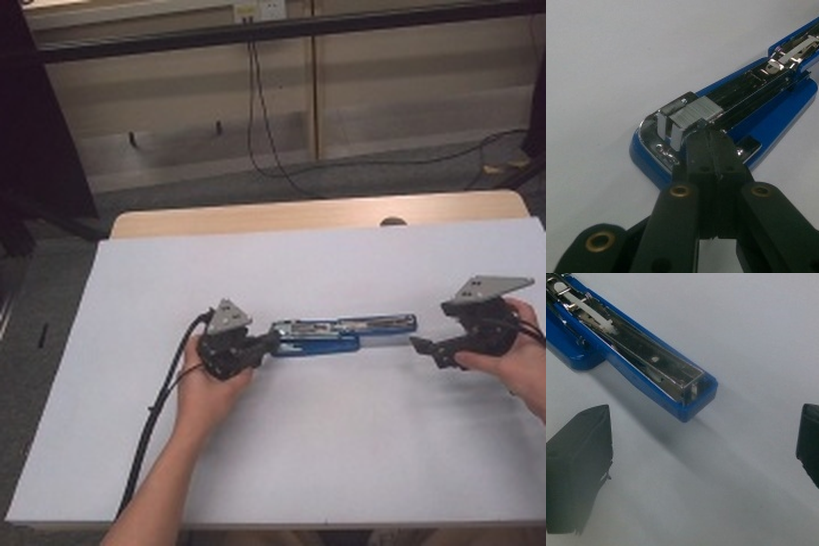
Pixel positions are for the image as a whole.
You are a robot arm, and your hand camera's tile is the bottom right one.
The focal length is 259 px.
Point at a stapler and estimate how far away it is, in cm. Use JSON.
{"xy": [608, 344], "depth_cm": 13.7}
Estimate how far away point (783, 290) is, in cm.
22.2
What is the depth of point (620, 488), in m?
0.127
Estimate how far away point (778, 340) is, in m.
0.188
